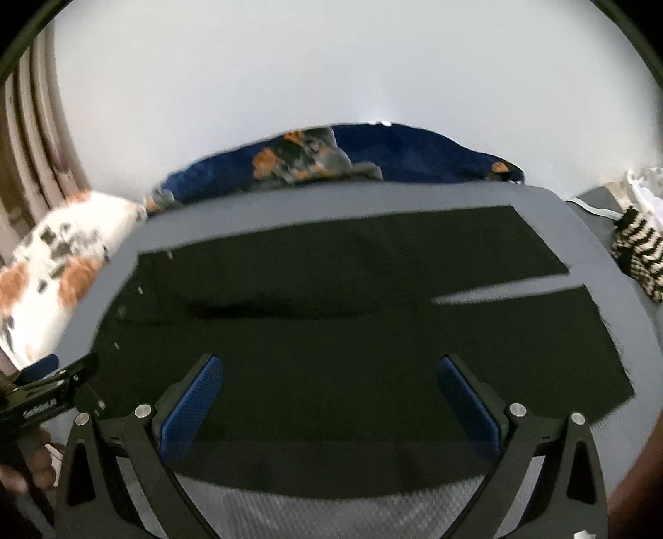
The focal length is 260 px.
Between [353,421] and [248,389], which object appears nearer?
[353,421]

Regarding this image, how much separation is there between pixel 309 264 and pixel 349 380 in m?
0.172

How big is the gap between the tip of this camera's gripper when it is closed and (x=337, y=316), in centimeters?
15.4

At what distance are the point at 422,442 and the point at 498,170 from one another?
1.898 ft

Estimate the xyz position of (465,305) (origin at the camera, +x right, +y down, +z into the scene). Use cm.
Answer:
(15.6, 2.8, 26.7)

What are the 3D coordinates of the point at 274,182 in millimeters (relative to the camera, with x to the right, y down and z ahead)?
(-130, -227, 552)

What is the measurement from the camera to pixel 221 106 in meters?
0.505

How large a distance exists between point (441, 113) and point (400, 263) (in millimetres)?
432

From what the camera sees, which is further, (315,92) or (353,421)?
(315,92)

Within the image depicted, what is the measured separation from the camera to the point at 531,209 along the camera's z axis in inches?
15.71

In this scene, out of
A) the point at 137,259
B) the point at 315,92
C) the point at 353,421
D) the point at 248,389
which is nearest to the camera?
the point at 353,421

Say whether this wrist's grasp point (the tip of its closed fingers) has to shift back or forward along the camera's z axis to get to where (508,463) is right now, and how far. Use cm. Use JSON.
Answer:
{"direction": "back", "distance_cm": 8.7}

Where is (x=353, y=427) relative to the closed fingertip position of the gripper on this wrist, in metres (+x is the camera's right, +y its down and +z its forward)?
(0.019, 0.089, 0.065)

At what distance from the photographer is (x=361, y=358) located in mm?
242

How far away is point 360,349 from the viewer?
0.817 feet

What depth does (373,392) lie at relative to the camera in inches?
8.48

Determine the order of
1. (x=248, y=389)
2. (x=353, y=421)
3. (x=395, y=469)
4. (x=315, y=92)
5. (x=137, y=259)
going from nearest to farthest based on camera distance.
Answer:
(x=395, y=469) → (x=353, y=421) → (x=248, y=389) → (x=137, y=259) → (x=315, y=92)

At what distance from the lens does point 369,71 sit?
42.7 cm

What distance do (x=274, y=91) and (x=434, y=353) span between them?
0.624 metres

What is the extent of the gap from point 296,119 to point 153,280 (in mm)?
476

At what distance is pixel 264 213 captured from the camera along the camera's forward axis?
48.5cm

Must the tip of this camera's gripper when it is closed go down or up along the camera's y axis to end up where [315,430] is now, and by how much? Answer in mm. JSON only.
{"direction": "down", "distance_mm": 93}

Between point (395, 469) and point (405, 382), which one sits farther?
point (405, 382)

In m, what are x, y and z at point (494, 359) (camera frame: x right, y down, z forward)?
(0.167, 0.079, 0.214)

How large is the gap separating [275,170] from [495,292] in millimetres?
493

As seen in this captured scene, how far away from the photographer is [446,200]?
44.1cm

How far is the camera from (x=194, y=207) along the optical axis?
1.913 ft
